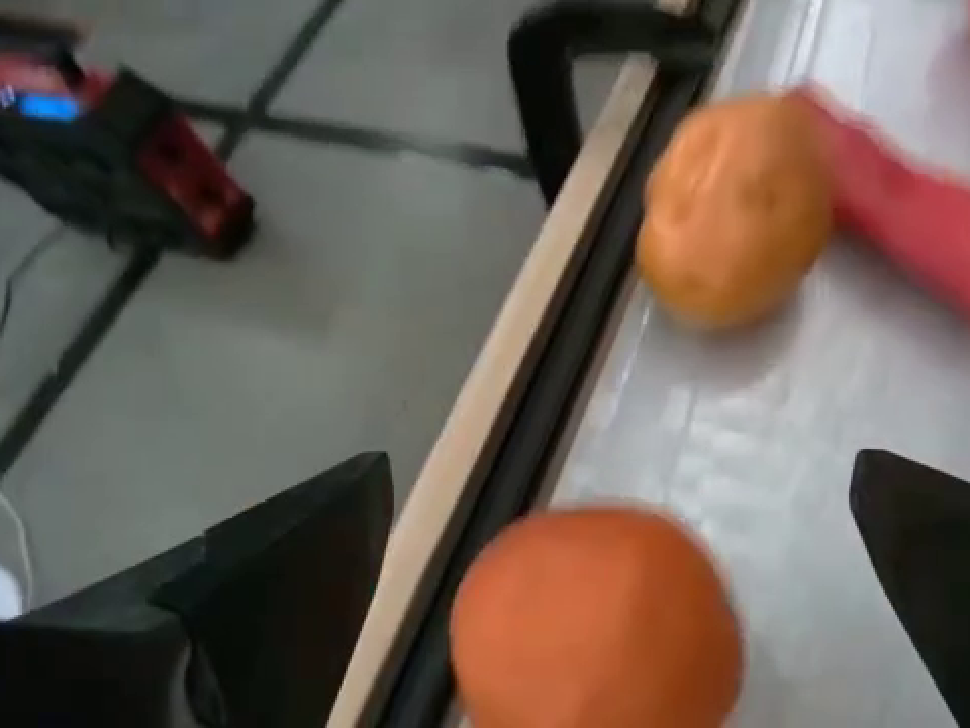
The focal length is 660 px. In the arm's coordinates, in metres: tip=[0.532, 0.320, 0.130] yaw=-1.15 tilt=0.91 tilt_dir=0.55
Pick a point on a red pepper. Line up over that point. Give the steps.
Red pepper: at (936, 227)
Where the gripper would land: (645, 574)
Gap right in the picture ~ 0.108 m
Gap up in the picture ~ 0.119 m
Picture right, in the arm's axes = (cos(yaw), sin(yaw)) = (cos(-1.15), sin(-1.15)) = (0.408, -0.913)
Picture up, in the arm's axes = (-sin(yaw), cos(yaw)) = (0.913, 0.408)
Move = gap right * picture right + gap up * picture up = 0.108 * (0.408, -0.913) + 0.119 * (0.913, 0.408) = (0.153, -0.050) m
New position = tip + move = (0.532, 0.320) + (0.153, -0.050) = (0.685, 0.270) m
Length of the move = sqrt(0.153**2 + (-0.050)**2) = 0.161 m
Already lined up (within 0.02 m)? 0.161 >= 0.02, so no
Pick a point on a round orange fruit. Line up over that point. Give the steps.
Round orange fruit: at (597, 621)
Where the gripper would land: (645, 574)
Gap right in the picture ~ -0.012 m
Gap up in the picture ~ -0.011 m
Picture right, in the arm's axes = (cos(yaw), sin(yaw)) = (cos(-1.15), sin(-1.15)) = (0.408, -0.913)
Picture up, in the arm's axes = (-sin(yaw), cos(yaw)) = (0.913, 0.408)
Move = gap right * picture right + gap up * picture up = -0.012 * (0.408, -0.913) + (-0.011) * (0.913, 0.408) = (-0.015, 0.006) m
New position = tip + move = (0.532, 0.320) + (-0.015, 0.006) = (0.517, 0.326) m
Length of the move = sqrt((-0.015)**2 + 0.006**2) = 0.016 m
Already lined up (within 0.02 m)? 0.016 < 0.02, so yes
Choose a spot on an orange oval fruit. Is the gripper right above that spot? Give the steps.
Orange oval fruit: at (738, 203)
Where the gripper would land: (645, 574)
Gap right in the picture ~ 0.039 m
Gap up in the picture ~ 0.117 m
Picture right, in the arm's axes = (cos(yaw), sin(yaw)) = (cos(-1.15), sin(-1.15)) = (0.408, -0.913)
Picture up, in the arm's axes = (-sin(yaw), cos(yaw)) = (0.913, 0.408)
Move = gap right * picture right + gap up * picture up = 0.039 * (0.408, -0.913) + 0.117 * (0.913, 0.408) = (0.123, 0.012) m
New position = tip + move = (0.532, 0.320) + (0.123, 0.012) = (0.655, 0.332) m
Length of the move = sqrt(0.123**2 + 0.012**2) = 0.124 m
Lined up (within 0.02 m)? 0.124 >= 0.02, so no
